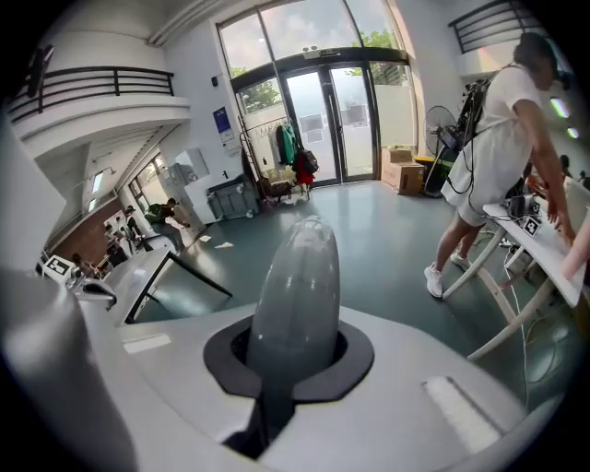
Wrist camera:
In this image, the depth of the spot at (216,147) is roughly 2.38 meters.
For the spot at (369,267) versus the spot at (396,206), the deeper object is the spot at (396,206).
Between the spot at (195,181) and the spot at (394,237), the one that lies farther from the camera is the spot at (195,181).
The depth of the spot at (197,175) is 2.45 meters.
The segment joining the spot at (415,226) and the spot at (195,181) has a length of 3.76 meters.
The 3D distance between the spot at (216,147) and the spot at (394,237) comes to 3.41 meters.
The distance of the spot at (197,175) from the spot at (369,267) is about 3.35 meters.
